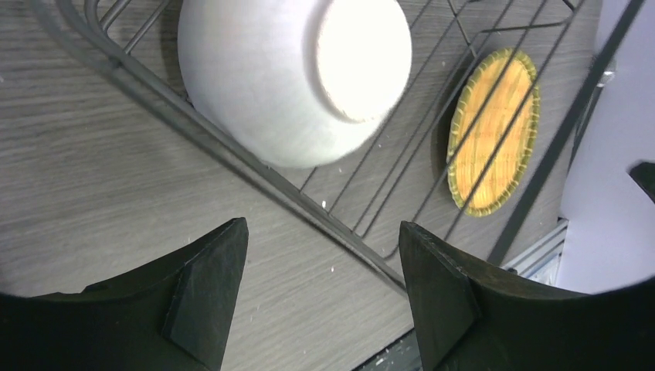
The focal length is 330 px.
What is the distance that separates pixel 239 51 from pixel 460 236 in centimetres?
35.8

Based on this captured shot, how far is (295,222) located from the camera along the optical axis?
0.250 metres

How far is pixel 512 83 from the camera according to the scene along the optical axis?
363 millimetres

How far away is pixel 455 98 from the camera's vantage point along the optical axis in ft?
1.088

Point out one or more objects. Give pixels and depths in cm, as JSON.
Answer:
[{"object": "white bowl", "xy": [270, 85], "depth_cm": 13.1}, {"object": "dish rack", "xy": [255, 174], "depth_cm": 22.1}]

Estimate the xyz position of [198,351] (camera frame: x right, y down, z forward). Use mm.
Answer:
(-37, 47, 95)

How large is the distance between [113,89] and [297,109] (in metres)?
0.099

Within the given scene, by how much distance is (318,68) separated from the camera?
12.5 cm

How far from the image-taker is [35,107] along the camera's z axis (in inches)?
5.81

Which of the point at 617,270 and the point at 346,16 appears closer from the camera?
the point at 346,16

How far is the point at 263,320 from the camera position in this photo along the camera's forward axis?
25.5 cm

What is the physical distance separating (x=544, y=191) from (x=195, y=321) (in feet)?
1.920

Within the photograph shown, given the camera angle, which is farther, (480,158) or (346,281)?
(480,158)

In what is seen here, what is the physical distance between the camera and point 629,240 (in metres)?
0.571

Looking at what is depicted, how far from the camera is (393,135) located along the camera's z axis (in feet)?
0.951

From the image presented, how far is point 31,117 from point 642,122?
2.404 feet

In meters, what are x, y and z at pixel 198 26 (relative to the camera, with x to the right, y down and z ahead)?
(-0.054, -0.066, 0.137)
